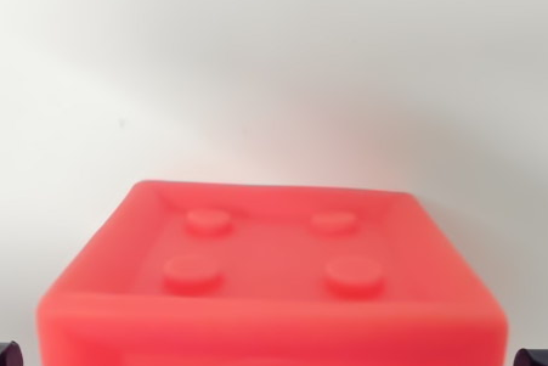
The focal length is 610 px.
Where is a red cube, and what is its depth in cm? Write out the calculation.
Position in the image: (244, 337)
Edge pixels: (40, 336), (504, 336)
Size in pixels = 504 - 40 = 464 px
Real size ~ 5.3 cm
Depth = focal length * real size / size in pixels = 610 * 5.3 / 464 = 7.0 cm
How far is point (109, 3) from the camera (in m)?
0.105
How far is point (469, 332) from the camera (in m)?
0.072
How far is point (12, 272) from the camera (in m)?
0.120
